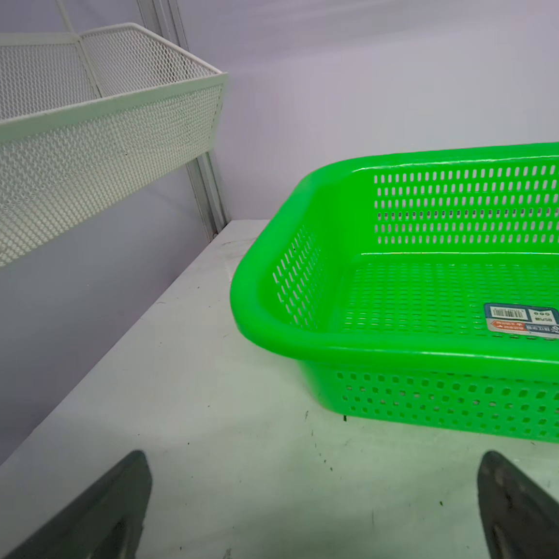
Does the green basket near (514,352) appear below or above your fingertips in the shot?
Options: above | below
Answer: above
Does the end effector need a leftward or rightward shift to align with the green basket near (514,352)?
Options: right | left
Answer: right
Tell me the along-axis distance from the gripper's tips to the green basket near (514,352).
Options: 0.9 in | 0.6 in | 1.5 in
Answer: 1.5 in
